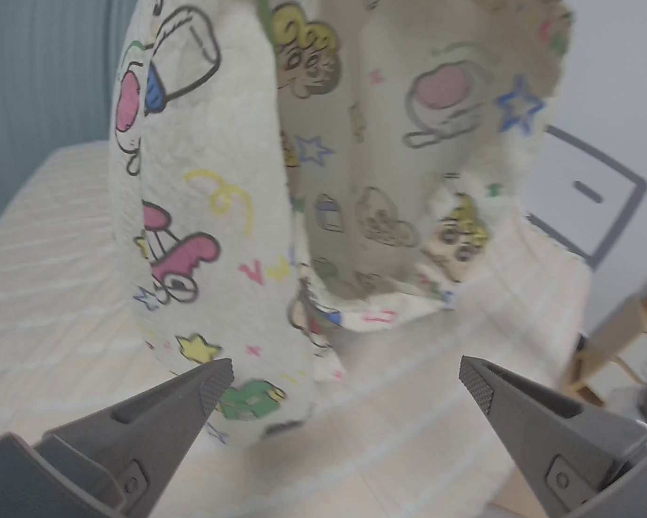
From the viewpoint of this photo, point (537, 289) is 51 cm away.
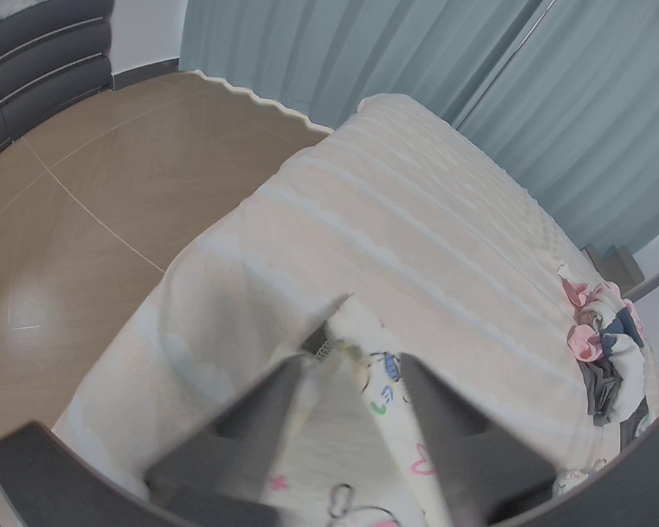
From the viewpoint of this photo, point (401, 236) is 23 cm away.
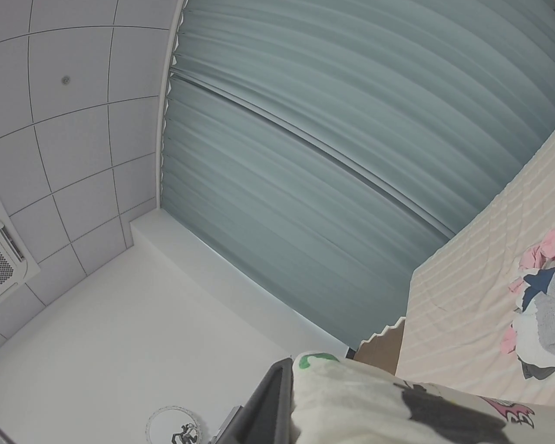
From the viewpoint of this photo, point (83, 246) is 196 cm away.
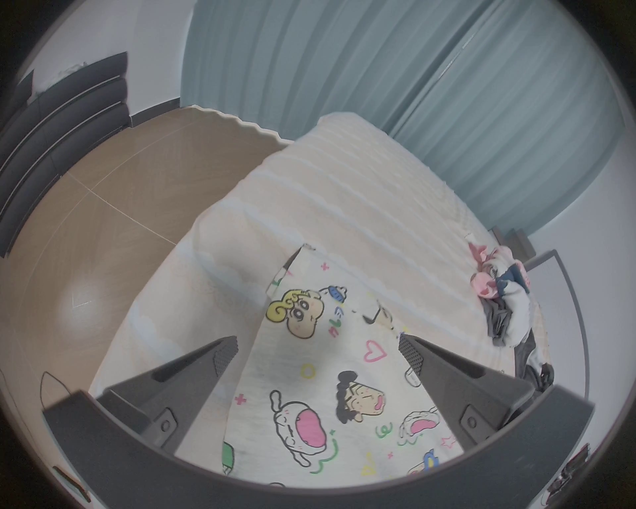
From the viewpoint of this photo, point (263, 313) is 13 cm away.
